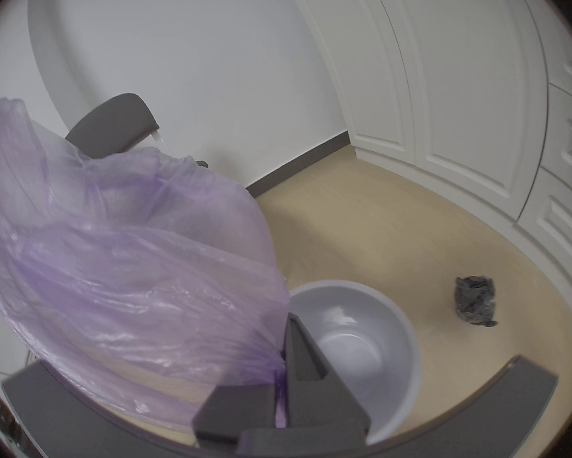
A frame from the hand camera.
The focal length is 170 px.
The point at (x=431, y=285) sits 35.8 cm from the camera.
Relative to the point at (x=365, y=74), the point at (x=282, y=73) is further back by 23.7 cm.
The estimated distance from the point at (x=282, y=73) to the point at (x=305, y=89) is 15.6 cm.
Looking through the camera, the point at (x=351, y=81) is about 53.8 cm away.
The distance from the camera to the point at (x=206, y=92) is 64.5 cm.
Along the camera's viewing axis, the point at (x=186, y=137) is 72.6 cm out.
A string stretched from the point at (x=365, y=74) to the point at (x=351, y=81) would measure 8.6 cm.
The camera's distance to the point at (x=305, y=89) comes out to 78.2 cm.
